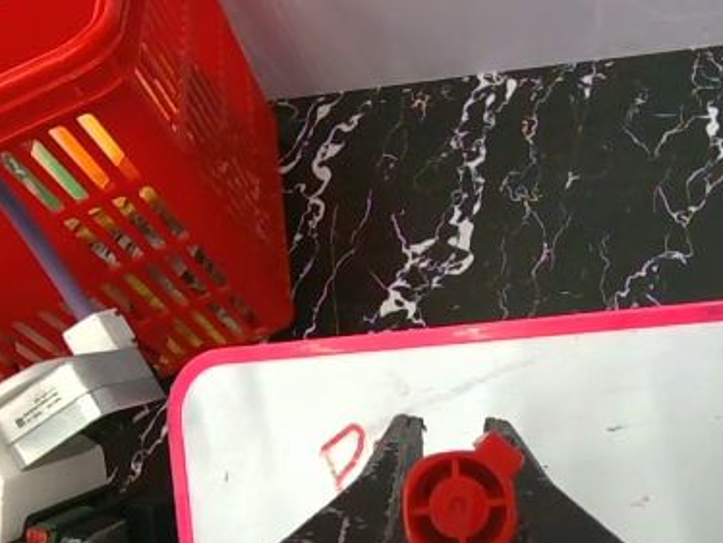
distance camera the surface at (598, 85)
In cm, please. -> about 57.1 cm
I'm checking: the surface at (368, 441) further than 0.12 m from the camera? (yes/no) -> yes
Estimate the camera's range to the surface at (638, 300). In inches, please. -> about 17.1 in
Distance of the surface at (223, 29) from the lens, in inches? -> about 24.2 in
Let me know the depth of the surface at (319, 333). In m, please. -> about 0.527 m
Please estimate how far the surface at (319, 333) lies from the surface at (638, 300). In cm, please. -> about 21.5 cm
